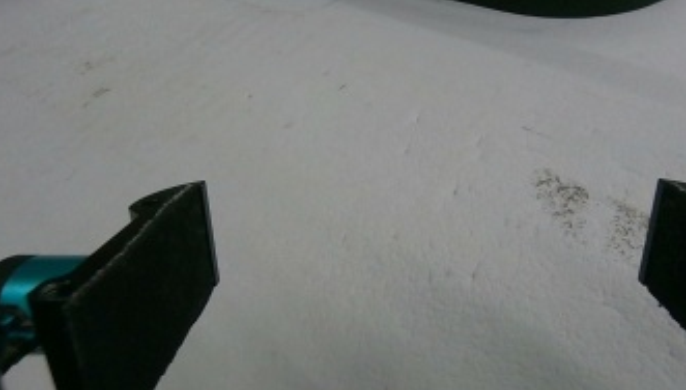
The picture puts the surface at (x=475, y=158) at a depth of 16.7 centimeters.
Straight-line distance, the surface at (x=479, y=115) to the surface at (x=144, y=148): 14.5 centimeters.
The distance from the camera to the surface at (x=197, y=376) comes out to 13.3 centimeters.
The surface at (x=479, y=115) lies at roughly 18.1 centimeters from the camera.
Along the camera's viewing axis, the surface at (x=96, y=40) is 27.5 centimeters out.
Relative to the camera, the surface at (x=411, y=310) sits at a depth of 13.4 centimeters.
